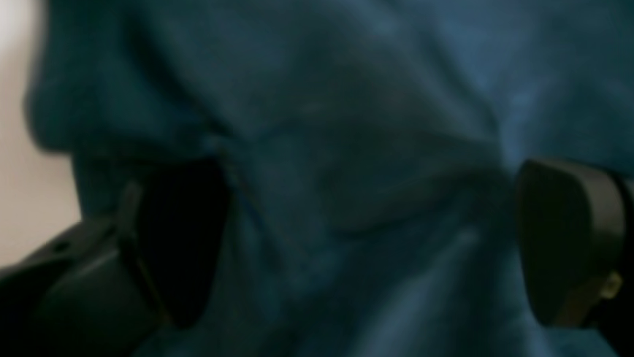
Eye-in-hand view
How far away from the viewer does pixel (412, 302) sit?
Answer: 10.2 cm
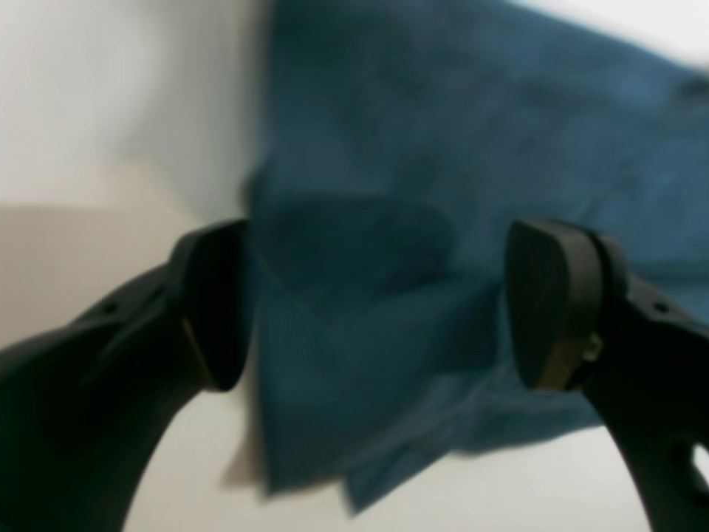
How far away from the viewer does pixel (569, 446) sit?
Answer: 16.0 cm
